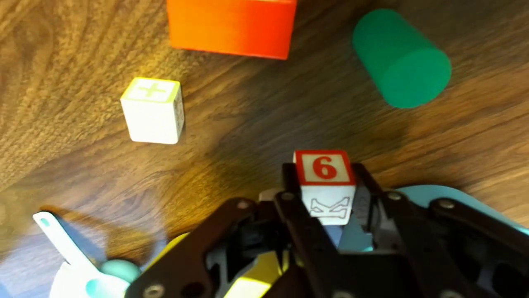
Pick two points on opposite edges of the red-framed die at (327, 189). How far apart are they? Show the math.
Physical span ≈ 4.3 cm
Endpoints: (320, 149), (335, 225)
Span in the image = √((335 - 320)² + (225 - 149)²) = 77 px
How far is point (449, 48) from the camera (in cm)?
18.3
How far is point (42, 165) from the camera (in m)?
0.249
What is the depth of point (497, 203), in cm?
27.8
